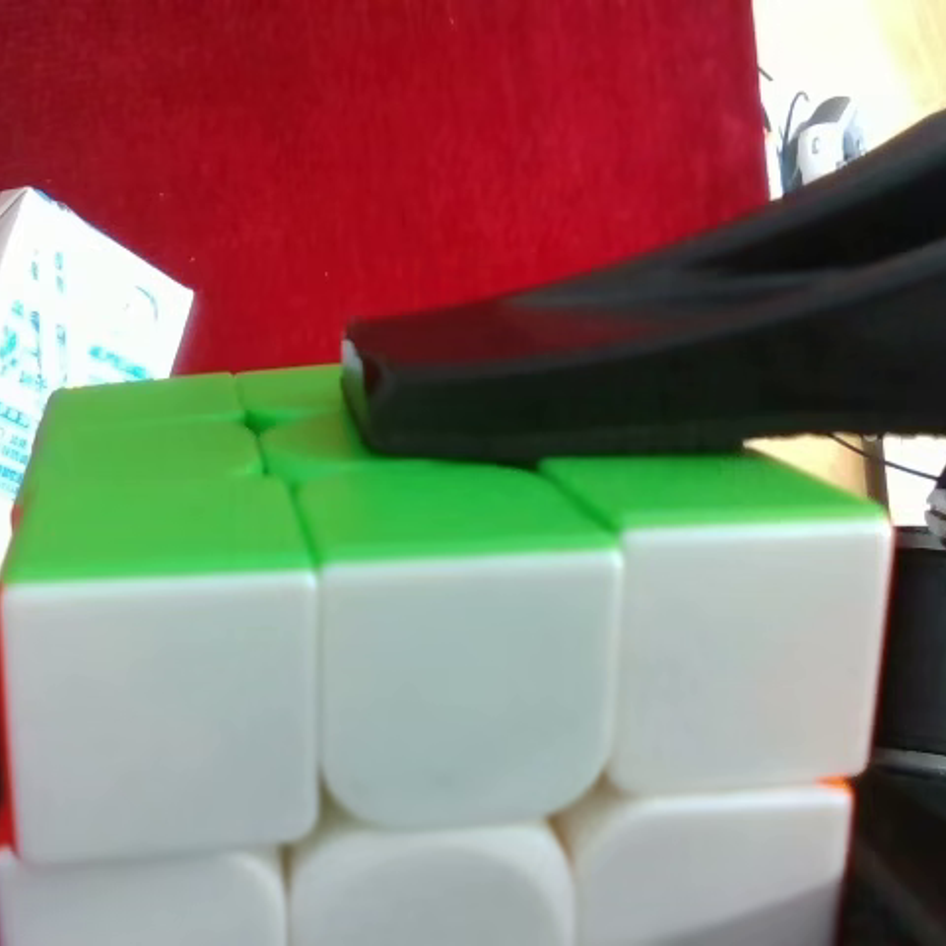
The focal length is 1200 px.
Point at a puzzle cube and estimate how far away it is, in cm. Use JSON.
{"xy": [367, 885], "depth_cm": 7.4}
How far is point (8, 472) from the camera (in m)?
0.324
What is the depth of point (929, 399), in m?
0.076
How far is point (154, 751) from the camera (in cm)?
6.8
